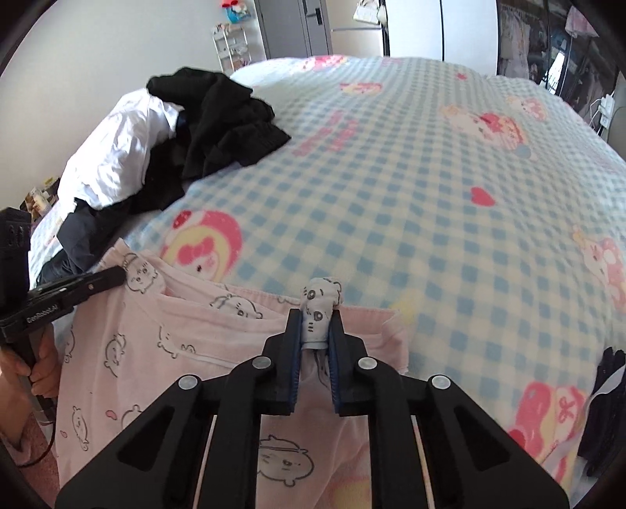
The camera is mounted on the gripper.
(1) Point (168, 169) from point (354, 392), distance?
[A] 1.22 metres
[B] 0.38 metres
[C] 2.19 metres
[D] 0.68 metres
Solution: B
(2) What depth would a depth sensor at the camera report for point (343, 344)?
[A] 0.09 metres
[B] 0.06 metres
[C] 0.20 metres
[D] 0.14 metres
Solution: A
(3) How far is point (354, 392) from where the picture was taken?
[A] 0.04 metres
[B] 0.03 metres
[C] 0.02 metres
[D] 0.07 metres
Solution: D
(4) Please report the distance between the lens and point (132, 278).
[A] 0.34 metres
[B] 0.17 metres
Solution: B
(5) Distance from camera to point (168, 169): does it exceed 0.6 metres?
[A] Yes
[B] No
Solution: B
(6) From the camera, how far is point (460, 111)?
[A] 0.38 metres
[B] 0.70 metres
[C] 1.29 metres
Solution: A
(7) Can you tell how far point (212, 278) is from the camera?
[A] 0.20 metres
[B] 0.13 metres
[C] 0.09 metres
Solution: A
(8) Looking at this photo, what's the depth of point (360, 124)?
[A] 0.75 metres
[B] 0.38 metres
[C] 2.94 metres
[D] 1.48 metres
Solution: B
